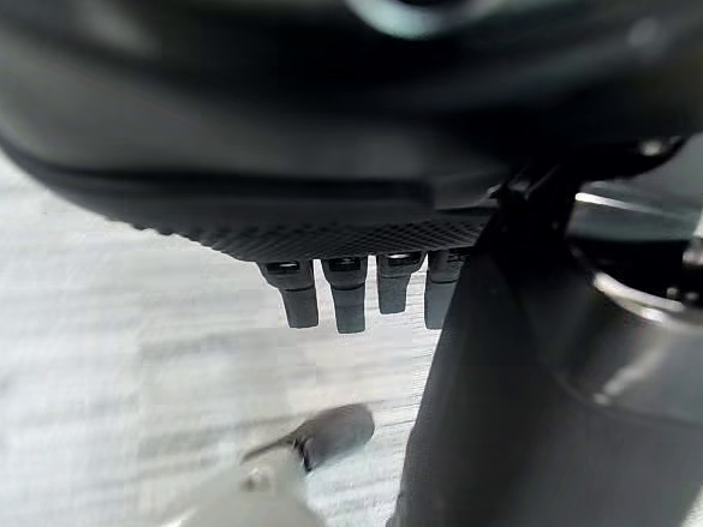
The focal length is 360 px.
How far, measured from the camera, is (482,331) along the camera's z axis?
61 millimetres

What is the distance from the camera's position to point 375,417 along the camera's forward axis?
54.5 cm

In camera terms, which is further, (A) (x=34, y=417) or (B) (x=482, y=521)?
(A) (x=34, y=417)

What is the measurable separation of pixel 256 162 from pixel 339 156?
13 mm

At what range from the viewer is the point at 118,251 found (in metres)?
0.587

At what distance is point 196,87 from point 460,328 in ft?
0.182

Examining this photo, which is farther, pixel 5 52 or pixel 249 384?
pixel 249 384

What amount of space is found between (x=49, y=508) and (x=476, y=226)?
67.0 cm

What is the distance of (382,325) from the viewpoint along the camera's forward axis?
578mm

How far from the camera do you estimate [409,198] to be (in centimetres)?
6.4

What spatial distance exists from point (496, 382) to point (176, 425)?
57.7 centimetres

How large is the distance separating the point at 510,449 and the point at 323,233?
53 mm

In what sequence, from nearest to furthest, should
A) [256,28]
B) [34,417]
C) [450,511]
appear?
[256,28]
[450,511]
[34,417]

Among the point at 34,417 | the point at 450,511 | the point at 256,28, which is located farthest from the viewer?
the point at 34,417

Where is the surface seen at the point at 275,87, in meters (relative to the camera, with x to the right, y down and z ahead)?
(-0.010, -0.023, 0.050)

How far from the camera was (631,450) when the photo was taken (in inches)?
1.87

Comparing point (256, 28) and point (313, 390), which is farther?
point (313, 390)

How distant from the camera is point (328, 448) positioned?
0.480 m

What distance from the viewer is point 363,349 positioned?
566mm

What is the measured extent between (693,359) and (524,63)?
0.043 m

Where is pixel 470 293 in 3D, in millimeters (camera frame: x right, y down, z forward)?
(21, 5, 64)

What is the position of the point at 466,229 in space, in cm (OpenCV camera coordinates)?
(2.4, -0.7, 7.6)

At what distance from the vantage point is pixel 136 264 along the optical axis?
583 millimetres
